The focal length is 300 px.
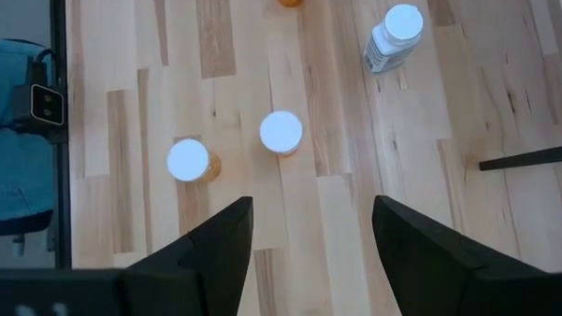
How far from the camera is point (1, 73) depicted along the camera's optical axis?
1.300ft

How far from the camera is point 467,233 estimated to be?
1.177 feet

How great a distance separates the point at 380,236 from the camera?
0.098 metres

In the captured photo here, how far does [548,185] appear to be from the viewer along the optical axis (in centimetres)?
36.0

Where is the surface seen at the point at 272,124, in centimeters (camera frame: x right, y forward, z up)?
(-0.9, 32.2, 3.5)

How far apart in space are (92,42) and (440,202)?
1.666 feet

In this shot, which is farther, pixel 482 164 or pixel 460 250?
pixel 482 164

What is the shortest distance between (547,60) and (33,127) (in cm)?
65.0

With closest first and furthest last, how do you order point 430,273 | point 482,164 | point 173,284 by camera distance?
point 173,284, point 430,273, point 482,164

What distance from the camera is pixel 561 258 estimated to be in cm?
34.8

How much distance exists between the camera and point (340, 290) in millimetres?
360

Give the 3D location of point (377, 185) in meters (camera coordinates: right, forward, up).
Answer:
(0.119, 0.372, -0.034)

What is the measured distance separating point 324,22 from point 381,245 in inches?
14.67

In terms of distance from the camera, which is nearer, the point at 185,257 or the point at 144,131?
the point at 185,257

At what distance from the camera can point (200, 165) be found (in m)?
0.321

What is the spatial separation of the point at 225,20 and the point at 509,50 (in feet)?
1.230

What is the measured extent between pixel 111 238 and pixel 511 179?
50.2 centimetres

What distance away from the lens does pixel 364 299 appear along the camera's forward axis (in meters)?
0.357

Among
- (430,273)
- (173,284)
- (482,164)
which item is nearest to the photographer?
(173,284)

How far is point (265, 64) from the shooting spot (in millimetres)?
401

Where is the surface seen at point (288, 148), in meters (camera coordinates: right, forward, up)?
(0.008, 0.318, 0.010)

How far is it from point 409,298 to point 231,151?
32.7 cm
